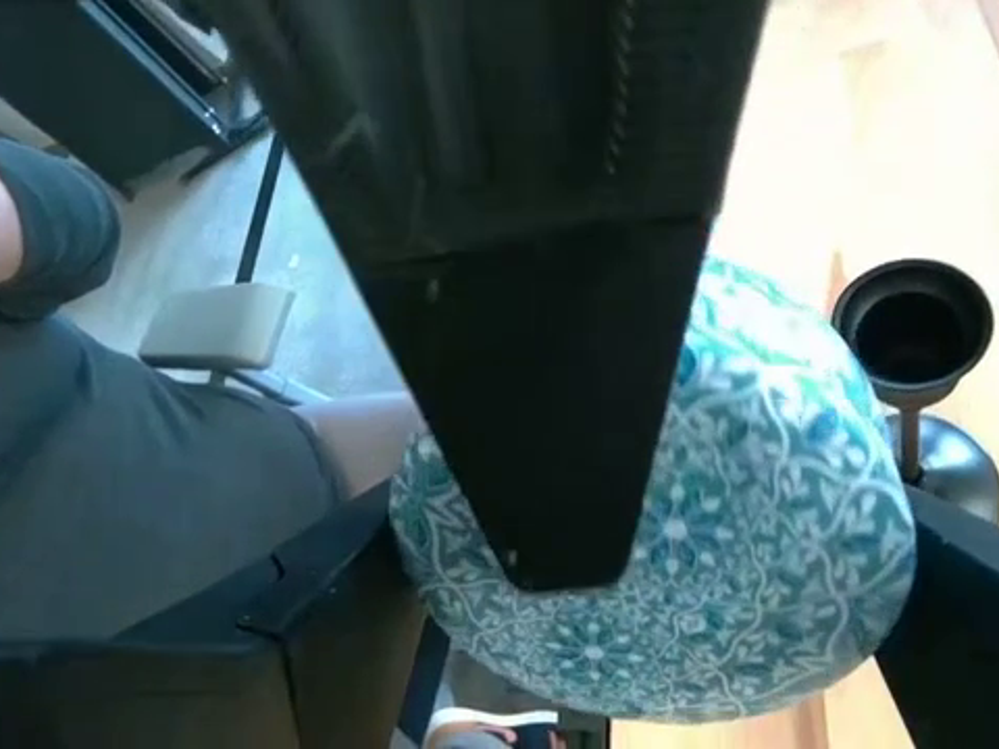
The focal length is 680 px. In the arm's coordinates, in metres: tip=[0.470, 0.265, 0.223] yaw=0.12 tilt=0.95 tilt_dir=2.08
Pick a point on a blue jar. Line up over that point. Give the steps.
Blue jar: pixel (787, 450)
Where the gripper would land: (852, 634)
Offset right in the picture ~ 0.027 m (as if seen from straight overhead; perspective puts the point's pixel left of the landing spot)
Offset up in the picture ~ -0.008 m (as if seen from straight overhead; perspective puts the point's pixel above the landing spot)
Picture right, in the arm's axes = (cos(yaw), sin(yaw)) = (cos(0.12), sin(0.12)) = (0.993, 0.120)
Picture up, in the arm's axes = (-sin(yaw), cos(yaw)) = (-0.120, 0.993)
Move = offset right * picture right + offset up * picture up = 0.027 * (0.993, 0.120) + (-0.008) * (-0.120, 0.993) = (0.028, -0.005) m
New position = tip + move = (0.470, 0.265) + (0.028, -0.005) = (0.498, 0.260) m
Length of the move = sqrt(0.028**2 + (-0.005)**2) = 0.028 m
Lined up to begin with (within 0.02 m)? 0.028 >= 0.02, so no
